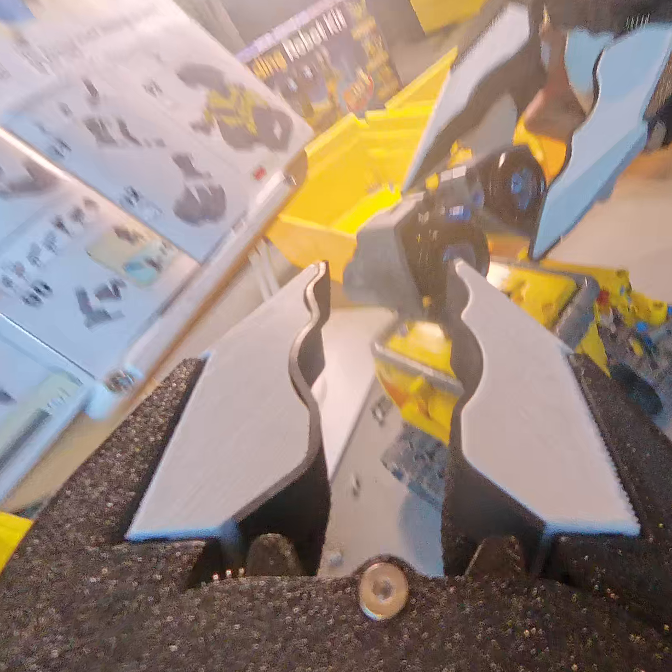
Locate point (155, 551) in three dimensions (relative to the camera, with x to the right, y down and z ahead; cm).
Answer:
(-2.4, 2.9, 6.6)

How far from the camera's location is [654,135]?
166 mm

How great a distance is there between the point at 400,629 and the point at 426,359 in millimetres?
164

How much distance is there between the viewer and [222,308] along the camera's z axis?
61.3 cm

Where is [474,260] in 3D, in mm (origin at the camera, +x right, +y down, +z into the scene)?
(52, -28, 156)

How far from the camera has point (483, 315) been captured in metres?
0.10

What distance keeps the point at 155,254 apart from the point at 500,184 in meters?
0.20

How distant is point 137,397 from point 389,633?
0.23 metres

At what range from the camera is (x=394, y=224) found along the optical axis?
14.6 centimetres

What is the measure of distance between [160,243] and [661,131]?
26.6cm

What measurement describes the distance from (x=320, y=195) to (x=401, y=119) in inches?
5.83

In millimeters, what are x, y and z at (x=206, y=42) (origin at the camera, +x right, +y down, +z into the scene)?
(-101, -236, 359)

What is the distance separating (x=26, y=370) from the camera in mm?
232

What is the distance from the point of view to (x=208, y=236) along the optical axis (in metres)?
0.29

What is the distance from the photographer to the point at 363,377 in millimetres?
390

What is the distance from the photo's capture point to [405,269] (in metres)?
0.15

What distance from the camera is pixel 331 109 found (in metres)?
0.64
